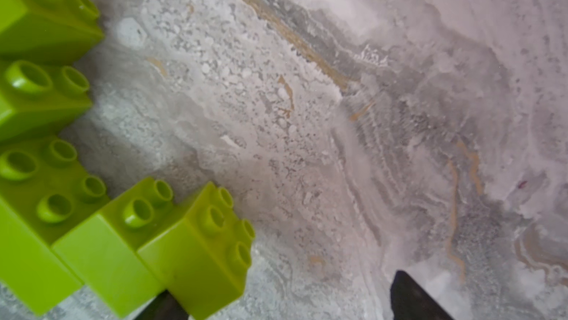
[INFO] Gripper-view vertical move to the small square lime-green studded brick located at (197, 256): Up
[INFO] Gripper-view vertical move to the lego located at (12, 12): Up
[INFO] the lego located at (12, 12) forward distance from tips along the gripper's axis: 8 mm
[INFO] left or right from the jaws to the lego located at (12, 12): Left
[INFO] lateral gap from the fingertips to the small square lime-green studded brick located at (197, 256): 28 mm to the left
